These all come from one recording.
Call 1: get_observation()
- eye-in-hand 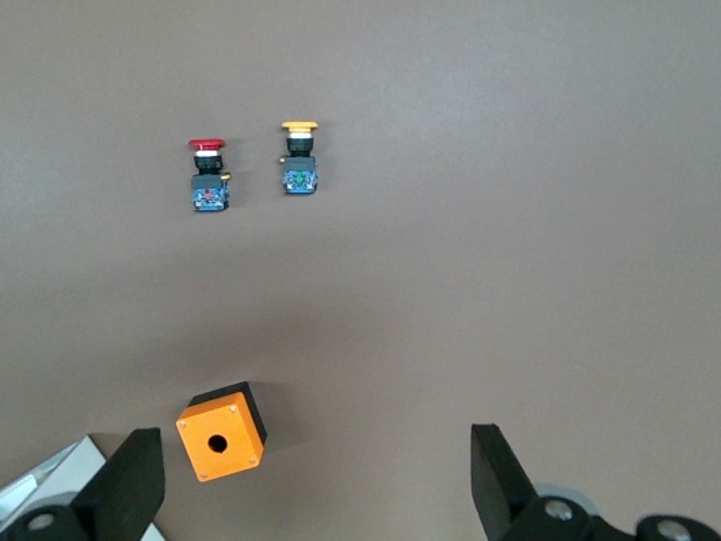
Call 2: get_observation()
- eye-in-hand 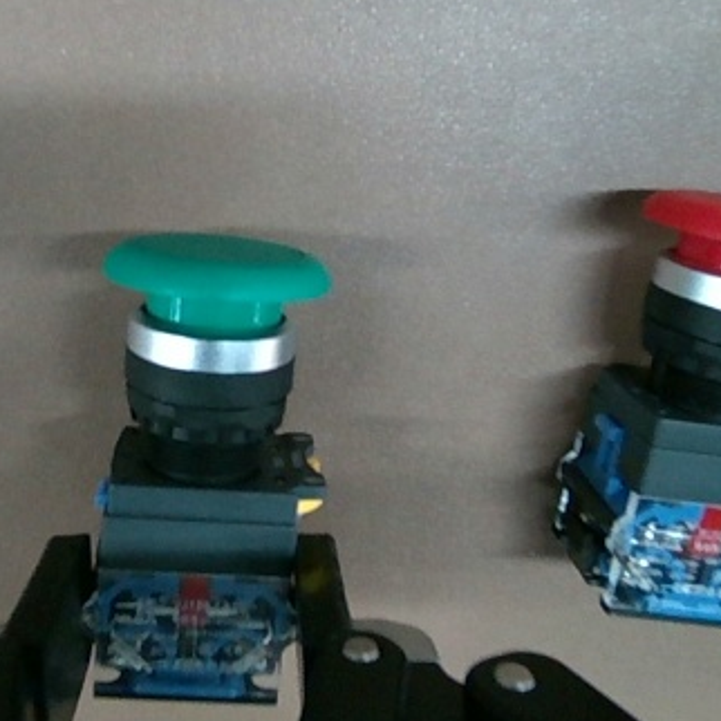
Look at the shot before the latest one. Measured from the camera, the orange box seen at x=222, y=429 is 57.2 cm away.
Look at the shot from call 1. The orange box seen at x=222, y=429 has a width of 8.8 cm.
